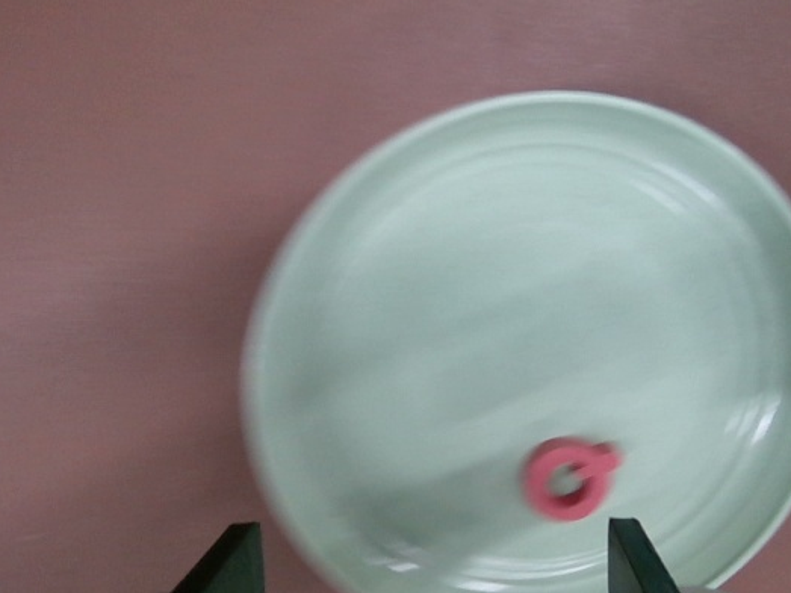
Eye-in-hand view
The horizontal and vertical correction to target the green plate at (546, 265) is one inch right and three inches up.
